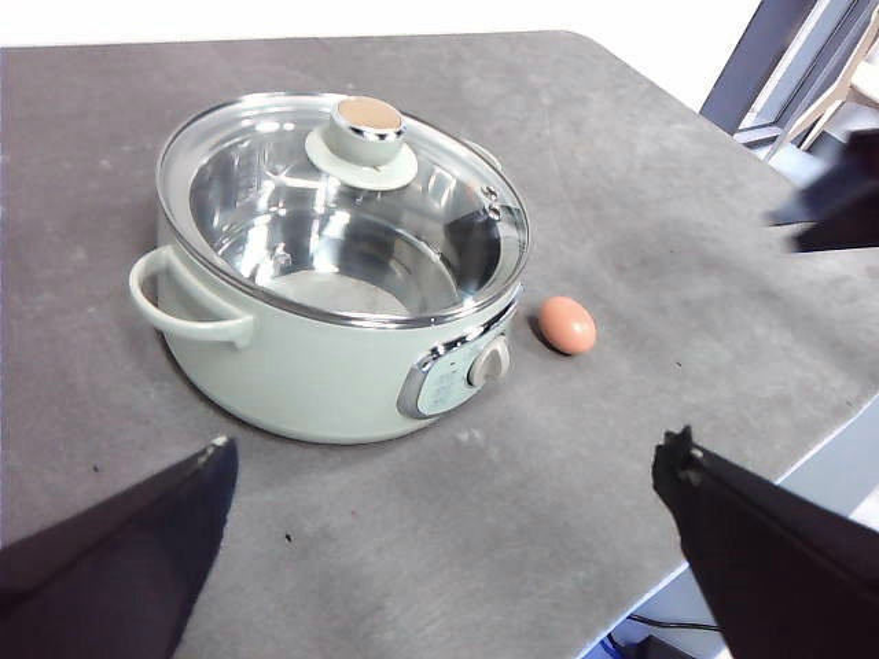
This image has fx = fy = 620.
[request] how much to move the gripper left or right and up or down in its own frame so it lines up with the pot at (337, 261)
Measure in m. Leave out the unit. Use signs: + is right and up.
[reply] (-0.10, -0.06)
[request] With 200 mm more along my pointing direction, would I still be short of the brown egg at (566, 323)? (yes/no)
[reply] yes
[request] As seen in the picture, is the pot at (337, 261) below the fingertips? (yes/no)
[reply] no
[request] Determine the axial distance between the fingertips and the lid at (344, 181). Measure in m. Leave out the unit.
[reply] 0.26
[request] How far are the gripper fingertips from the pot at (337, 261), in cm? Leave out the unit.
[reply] 43
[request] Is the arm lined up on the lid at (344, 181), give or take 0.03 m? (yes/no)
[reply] no
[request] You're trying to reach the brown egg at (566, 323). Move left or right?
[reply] right
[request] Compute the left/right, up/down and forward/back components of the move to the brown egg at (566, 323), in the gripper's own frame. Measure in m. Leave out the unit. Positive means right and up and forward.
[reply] (0.10, -0.11, 0.40)
